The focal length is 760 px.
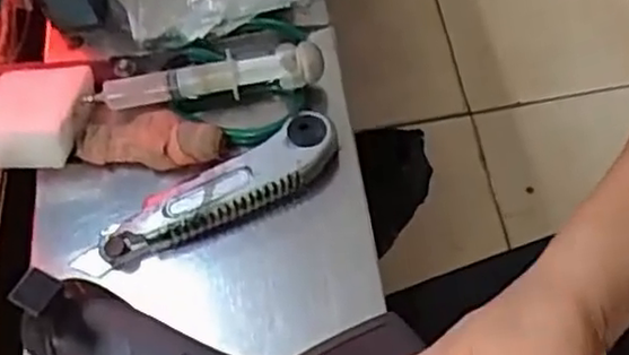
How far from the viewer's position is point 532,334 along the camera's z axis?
0.869ft

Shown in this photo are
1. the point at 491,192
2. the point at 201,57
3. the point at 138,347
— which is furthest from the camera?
the point at 491,192

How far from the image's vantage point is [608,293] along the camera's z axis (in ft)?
0.98

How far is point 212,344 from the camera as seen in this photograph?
411mm

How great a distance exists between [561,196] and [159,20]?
1.01 m

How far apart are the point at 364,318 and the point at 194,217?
0.11 metres

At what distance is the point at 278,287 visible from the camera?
0.43 metres

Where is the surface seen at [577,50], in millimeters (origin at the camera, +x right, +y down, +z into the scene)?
(615, -298, 1741)

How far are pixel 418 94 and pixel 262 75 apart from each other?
3.236 ft

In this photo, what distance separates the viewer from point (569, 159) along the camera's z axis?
1389mm

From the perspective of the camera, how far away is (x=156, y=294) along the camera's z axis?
17.09 inches

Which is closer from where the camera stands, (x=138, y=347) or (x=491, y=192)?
(x=138, y=347)

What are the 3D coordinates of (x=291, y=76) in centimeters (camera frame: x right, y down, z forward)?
(-1.4, -6.3, 48.1)

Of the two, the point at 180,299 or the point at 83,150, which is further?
the point at 83,150

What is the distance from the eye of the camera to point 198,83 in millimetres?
485

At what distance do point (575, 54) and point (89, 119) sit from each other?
1.47 metres

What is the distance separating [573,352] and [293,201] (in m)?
0.23

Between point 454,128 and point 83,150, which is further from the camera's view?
point 454,128

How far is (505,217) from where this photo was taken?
135.0 cm

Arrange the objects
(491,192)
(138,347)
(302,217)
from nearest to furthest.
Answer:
(138,347)
(302,217)
(491,192)

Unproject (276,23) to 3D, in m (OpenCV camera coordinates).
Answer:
(-0.026, -0.105, 0.525)

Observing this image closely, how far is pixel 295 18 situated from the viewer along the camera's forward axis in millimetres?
538

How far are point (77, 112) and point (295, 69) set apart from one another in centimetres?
13.9
